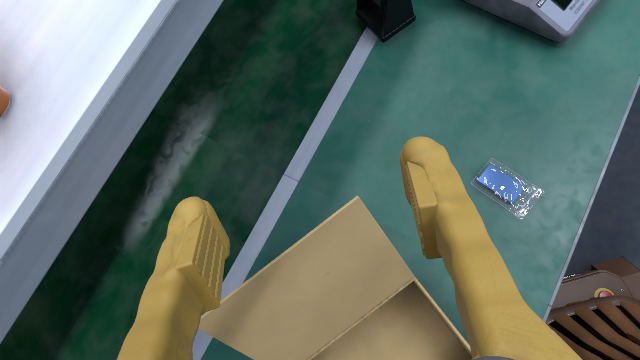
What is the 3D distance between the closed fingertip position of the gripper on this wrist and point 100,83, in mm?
194

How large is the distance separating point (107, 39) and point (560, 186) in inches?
22.28

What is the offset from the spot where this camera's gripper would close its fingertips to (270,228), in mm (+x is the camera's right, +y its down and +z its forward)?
(-79, 73, 416)

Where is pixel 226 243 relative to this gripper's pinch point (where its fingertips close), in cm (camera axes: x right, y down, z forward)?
(-3.5, 1.9, 0.2)

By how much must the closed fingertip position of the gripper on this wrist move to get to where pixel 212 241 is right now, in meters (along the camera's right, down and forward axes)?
(-0.036, 0.015, -0.012)

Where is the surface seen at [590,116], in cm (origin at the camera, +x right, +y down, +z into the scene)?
(40.4, -9.5, 49.2)

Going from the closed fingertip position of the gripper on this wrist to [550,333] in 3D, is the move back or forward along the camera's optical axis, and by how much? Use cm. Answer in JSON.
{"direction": "back", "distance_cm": 7.8}

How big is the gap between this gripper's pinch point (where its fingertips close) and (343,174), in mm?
418

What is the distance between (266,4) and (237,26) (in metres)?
0.077

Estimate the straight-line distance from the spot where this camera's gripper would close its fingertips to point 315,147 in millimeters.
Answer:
444

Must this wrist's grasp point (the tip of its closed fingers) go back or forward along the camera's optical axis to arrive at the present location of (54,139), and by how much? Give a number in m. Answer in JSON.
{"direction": "forward", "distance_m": 0.091}

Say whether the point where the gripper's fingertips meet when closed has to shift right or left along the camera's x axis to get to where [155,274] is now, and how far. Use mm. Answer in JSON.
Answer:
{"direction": "left", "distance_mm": 48}

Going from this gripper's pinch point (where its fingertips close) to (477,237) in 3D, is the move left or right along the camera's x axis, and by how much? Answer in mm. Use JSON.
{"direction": "right", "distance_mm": 43}

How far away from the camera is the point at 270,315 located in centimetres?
34.2

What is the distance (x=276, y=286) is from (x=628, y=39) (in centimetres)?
64.2

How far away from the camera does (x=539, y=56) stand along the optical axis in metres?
0.534

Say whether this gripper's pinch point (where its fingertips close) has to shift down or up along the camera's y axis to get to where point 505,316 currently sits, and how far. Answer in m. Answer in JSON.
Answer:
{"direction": "down", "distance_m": 0.018}

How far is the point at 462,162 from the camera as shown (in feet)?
1.686

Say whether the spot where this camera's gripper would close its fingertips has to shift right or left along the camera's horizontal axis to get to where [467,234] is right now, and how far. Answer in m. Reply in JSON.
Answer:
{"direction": "right", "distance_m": 0.042}

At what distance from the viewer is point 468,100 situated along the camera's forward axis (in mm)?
539
